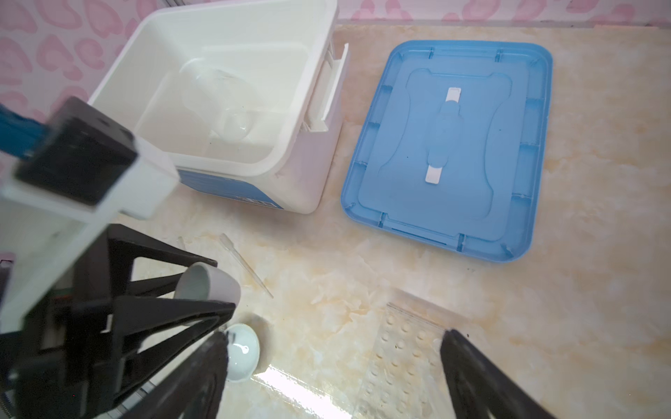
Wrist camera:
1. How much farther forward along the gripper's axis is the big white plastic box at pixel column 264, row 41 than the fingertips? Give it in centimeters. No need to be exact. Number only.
35
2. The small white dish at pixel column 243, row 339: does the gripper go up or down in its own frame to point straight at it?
down
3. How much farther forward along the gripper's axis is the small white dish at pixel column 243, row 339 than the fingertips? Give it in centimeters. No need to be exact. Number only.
15
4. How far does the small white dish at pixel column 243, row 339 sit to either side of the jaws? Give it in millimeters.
left: 121
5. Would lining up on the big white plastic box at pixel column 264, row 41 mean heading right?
Nope.
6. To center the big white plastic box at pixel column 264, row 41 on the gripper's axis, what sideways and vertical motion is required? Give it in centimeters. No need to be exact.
left: 10 / up: 14
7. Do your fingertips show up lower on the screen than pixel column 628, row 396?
Nope.
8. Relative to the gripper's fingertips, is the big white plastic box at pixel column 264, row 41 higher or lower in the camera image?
Higher.
